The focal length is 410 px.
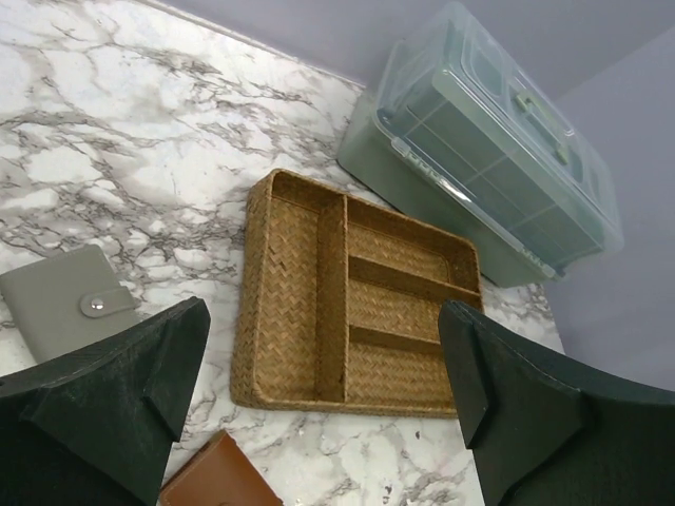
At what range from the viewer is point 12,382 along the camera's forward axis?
0.077 metres

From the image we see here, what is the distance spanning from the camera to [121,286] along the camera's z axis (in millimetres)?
362

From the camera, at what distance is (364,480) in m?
0.457

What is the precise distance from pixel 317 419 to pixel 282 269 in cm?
17.3

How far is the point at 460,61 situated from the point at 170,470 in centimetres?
52.1

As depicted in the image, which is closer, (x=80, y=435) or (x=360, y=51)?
(x=80, y=435)

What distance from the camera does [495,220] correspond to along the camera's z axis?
60.3cm

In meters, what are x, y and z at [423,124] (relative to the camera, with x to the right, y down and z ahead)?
(0.102, -0.165, 0.510)

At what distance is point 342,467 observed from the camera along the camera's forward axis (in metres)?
0.446

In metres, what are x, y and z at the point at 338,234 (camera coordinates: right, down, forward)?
(-0.004, -0.028, 0.497)

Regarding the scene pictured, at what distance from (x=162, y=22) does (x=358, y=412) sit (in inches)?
20.77

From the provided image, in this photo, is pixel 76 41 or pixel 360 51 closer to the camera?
pixel 76 41

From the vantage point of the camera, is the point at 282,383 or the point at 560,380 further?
the point at 282,383

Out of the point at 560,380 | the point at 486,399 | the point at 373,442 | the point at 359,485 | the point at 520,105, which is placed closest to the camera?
the point at 560,380

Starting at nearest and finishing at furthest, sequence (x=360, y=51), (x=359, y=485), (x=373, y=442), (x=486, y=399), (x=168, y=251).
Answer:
(x=486, y=399) → (x=168, y=251) → (x=359, y=485) → (x=373, y=442) → (x=360, y=51)

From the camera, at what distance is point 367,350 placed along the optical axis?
52.1 cm

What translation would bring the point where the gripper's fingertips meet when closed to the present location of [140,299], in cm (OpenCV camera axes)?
(-18.1, 2.0, 23.6)

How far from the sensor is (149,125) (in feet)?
1.486

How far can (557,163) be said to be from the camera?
55.6 centimetres

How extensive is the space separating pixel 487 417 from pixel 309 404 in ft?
0.978

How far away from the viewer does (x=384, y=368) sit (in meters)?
0.528

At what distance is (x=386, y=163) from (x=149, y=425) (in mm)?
506

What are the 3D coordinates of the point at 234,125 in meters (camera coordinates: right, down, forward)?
(-0.136, -0.168, 0.525)

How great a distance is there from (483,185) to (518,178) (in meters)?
0.044

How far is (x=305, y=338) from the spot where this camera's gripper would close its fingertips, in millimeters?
334

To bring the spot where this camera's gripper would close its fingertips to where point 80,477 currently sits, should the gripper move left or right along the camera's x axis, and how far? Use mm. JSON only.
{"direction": "left", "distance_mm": 44}

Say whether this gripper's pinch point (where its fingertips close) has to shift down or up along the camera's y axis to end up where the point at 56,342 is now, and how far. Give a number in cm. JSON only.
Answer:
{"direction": "down", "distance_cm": 4.7}
